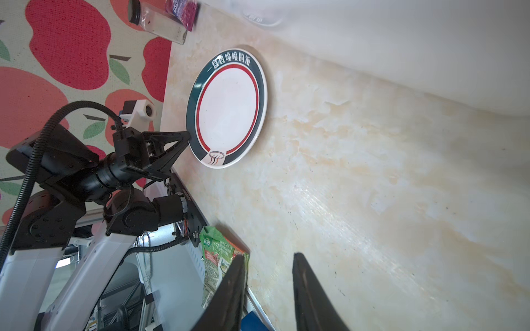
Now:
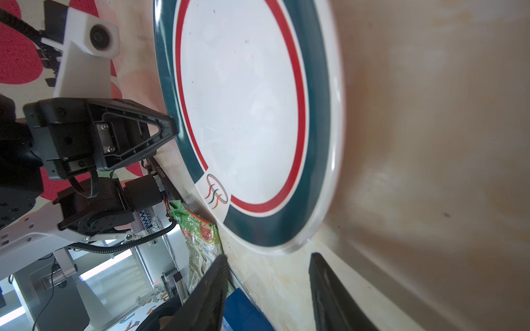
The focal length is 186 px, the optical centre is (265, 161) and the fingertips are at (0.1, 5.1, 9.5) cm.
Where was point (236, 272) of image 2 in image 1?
[255, 296]
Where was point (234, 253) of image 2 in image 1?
[261, 280]
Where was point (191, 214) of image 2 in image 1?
[223, 240]
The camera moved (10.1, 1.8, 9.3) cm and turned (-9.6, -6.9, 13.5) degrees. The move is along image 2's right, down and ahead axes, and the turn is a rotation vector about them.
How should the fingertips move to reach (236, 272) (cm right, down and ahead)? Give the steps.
Match in image 1: (255, 296)
Lens distortion: small
Corrected for the turn = (255, 296) rotated by (9.6, 6.9, -13.5) degrees = (303, 251)
Shift in x = 303 - 236 = 67 px
Pixels from centre = 303 - 265 = 38 px
Depth = (focal length * move right - pixels from centre * move ahead) / shift = (186 * 10.1 - 38 * 9.3) / 67 = (1878.6 - 353.4) / 67 = 1525.2 / 67 = 22.8 cm
Right of the camera ~ -3.6 cm
Down from the camera ~ 12.8 cm
Offset = (right, down, depth) - fingertips = (-3.6, 12.8, 22.8) - (0.1, 5.1, 9.5) = (-3.7, 7.7, 13.3) cm
Would closing now pinch that exact spot? no
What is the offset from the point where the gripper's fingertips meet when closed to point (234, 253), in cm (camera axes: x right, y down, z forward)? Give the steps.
Match in image 1: (261, 280)
Lens distortion: small
Corrected for the turn = (261, 280) rotated by (9.6, 6.9, -13.5) degrees = (305, 237)
Shift in x = 305 - 234 = 71 px
Pixels from centre = 305 - 265 = 40 px
Depth = (focal length * move right - pixels from centre * move ahead) / shift = (186 * 10.1 - 40 * 9.3) / 71 = (1878.6 - 372) / 71 = 1506.6 / 71 = 21.2 cm
Right of the camera ~ -3.6 cm
Down from the camera ~ 9.9 cm
Offset = (right, down, depth) - fingertips = (-3.6, 9.9, 21.2) - (0.1, 5.1, 9.5) = (-3.7, 4.8, 11.7) cm
Would closing now pinch that exact spot? no
